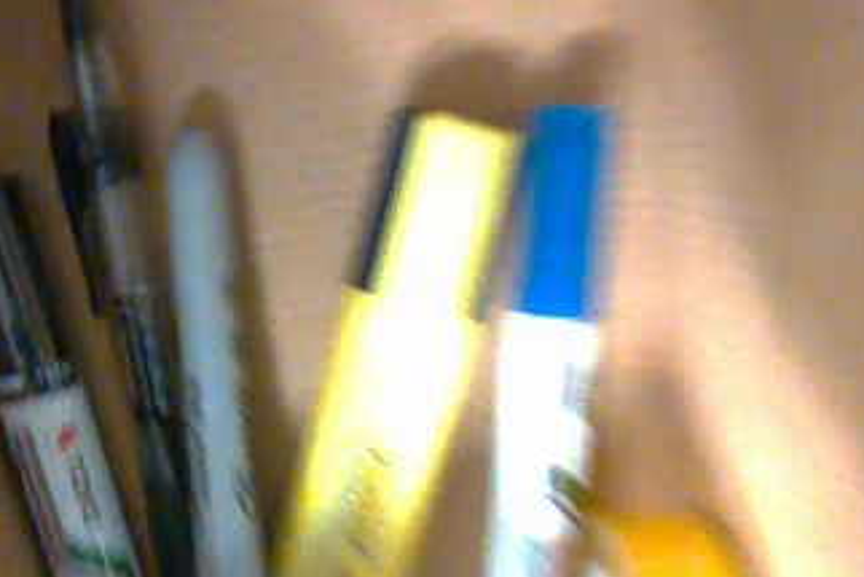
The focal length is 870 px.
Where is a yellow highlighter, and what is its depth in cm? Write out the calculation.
Position in the image: (401, 360)
Opposite edges: (326, 379), (458, 415)
Size in the image = √((458 − 326)² + (415 − 379)²) = 137 px
Real size ≈ 2.6 cm
Depth = focal length × real size / size in the image = 870 × 2.6 / 137 = 16.5 cm
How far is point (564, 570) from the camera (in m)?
0.183
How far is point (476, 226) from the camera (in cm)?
15.4
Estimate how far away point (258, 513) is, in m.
0.172
